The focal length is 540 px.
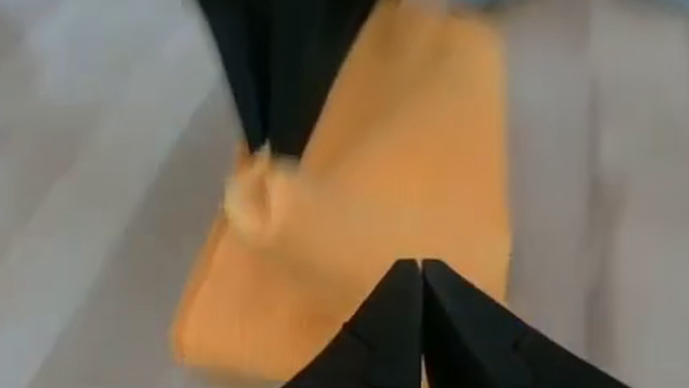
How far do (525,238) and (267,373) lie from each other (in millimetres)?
107

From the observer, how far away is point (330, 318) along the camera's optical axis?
0.18 metres

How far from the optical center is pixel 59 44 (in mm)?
332

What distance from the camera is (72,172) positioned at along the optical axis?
0.26 meters

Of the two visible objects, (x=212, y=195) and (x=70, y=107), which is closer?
(x=212, y=195)

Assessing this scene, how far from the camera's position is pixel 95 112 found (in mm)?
287

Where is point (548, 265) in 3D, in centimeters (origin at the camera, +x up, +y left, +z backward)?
(-2.7, -7.6, -19.6)

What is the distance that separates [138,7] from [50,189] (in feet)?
0.48

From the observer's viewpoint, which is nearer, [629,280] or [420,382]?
[420,382]

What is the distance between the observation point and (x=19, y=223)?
0.24 metres

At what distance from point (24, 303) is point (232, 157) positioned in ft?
0.34

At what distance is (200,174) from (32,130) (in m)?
0.10

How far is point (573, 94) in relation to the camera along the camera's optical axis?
24.8 cm

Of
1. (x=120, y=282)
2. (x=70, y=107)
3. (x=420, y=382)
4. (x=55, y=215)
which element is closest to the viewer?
(x=420, y=382)

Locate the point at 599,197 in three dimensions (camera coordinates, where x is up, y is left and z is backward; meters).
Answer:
(-0.001, -0.103, -0.211)

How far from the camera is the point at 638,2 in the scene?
0.28 metres

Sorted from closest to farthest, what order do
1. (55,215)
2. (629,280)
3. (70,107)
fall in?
1. (629,280)
2. (55,215)
3. (70,107)

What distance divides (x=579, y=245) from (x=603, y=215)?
0.059 ft

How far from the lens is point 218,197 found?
0.24 meters

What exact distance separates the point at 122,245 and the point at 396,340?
0.19 m

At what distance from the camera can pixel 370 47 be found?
8.11 inches

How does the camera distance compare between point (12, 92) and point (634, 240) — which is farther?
point (12, 92)

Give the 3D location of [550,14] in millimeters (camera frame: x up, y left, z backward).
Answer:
(98, -112, -287)
